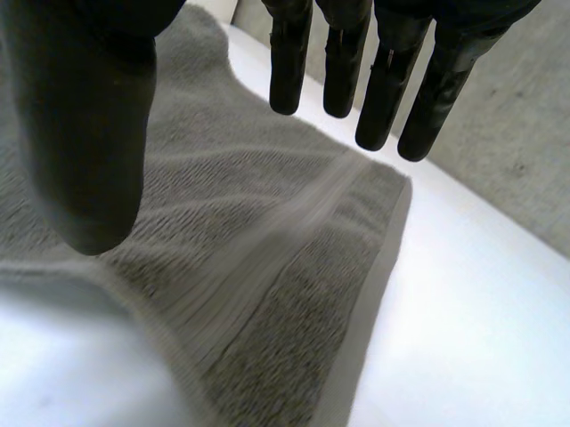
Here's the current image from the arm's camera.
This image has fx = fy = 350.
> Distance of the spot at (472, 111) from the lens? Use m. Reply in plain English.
The spot at (472, 111) sits about 0.607 m away.
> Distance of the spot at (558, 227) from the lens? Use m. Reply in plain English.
The spot at (558, 227) sits about 0.554 m away.
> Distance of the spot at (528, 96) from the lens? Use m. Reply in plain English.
The spot at (528, 96) sits about 0.552 m away.
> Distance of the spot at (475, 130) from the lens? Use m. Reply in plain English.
The spot at (475, 130) sits about 0.610 m away.
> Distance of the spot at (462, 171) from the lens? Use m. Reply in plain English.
The spot at (462, 171) sits about 0.632 m away.
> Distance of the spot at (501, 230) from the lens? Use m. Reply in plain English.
The spot at (501, 230) sits about 0.529 m away.
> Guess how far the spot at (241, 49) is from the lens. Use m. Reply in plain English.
Depth: 0.775 m.
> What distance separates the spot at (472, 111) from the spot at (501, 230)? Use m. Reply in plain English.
Approximately 0.218 m.
